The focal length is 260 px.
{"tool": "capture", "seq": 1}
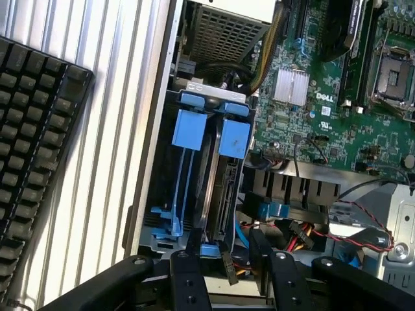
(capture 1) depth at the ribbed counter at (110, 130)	32.9 cm.
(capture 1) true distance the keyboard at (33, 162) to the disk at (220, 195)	22.9 cm.
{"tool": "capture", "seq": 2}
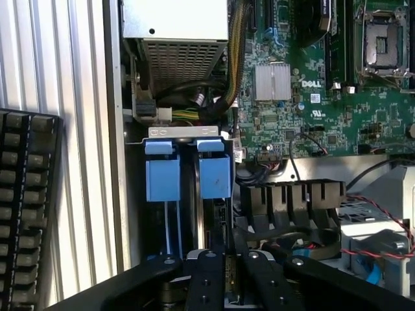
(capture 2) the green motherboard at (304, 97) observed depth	32.2 cm.
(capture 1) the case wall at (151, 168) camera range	16.6 cm.
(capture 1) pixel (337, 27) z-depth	29.9 cm.
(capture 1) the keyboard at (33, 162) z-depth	28.7 cm.
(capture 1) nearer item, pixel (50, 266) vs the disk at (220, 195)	The disk at (220, 195).
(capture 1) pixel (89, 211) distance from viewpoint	33.0 cm.
